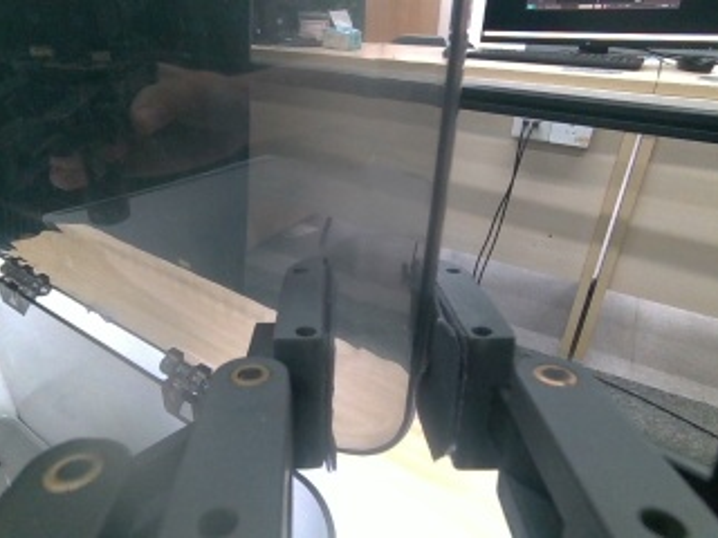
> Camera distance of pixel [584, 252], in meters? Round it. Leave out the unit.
1.24
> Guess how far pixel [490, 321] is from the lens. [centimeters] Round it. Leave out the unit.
8
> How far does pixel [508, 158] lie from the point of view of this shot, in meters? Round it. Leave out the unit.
1.22
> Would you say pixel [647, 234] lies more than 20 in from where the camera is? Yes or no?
Yes
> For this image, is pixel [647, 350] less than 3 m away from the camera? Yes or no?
Yes
